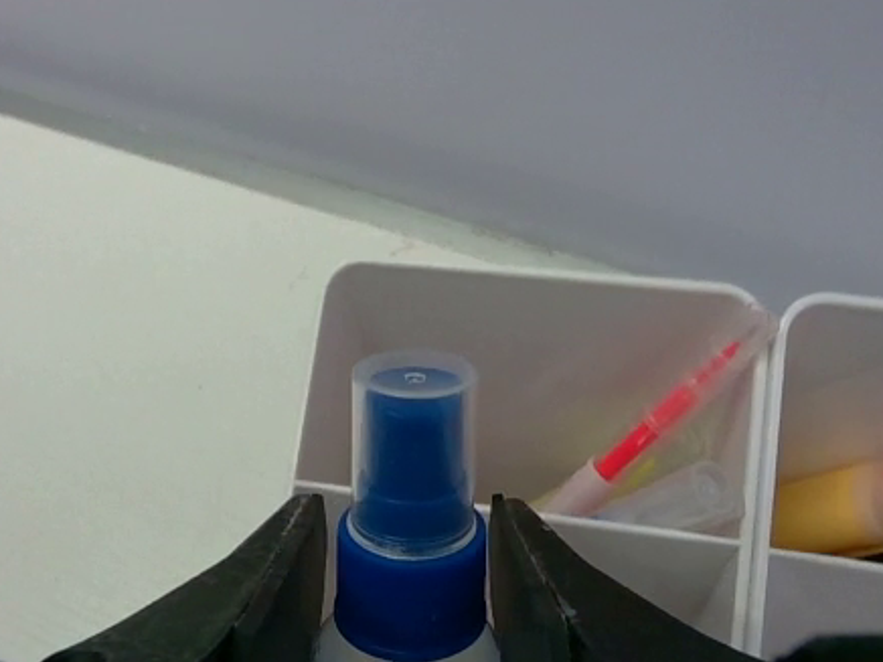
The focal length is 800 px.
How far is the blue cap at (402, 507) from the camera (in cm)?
12.1
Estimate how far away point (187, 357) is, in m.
0.34
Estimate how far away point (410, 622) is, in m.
0.12
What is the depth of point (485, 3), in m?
0.30
